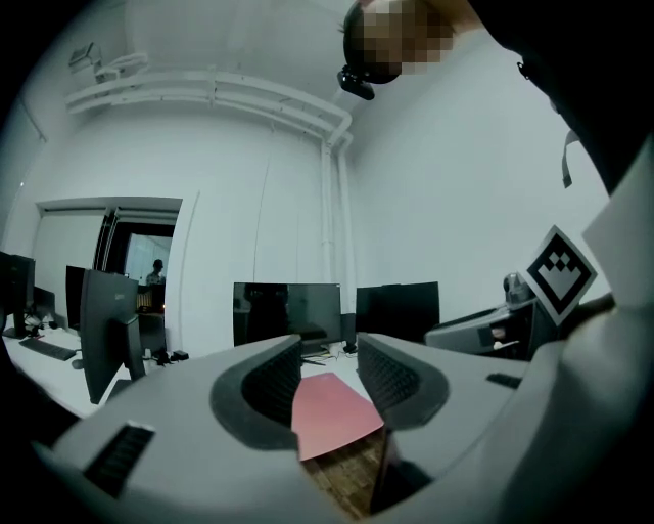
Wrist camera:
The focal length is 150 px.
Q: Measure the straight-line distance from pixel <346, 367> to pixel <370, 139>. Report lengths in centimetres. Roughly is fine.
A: The distance is about 224cm.
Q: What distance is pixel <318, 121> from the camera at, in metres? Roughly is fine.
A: Pixel <318, 121> sits about 1.25m away.
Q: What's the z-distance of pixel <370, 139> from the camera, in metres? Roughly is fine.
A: Maybe 1.54m.
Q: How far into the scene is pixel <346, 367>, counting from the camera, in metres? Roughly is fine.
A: It's 0.73m away.
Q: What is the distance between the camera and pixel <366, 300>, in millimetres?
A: The camera is 1008mm from pixel <366, 300>.
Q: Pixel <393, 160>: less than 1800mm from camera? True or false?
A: True
